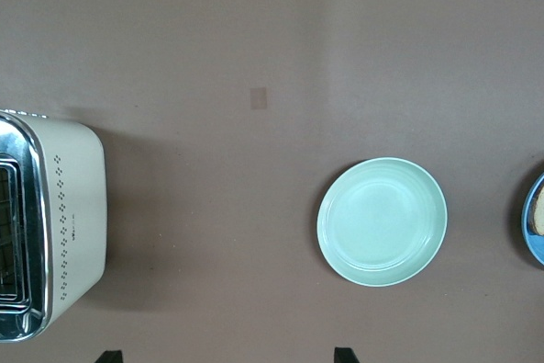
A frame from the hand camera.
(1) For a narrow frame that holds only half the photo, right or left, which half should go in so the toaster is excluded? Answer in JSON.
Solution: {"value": "right"}
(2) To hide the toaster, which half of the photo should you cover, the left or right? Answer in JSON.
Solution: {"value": "left"}
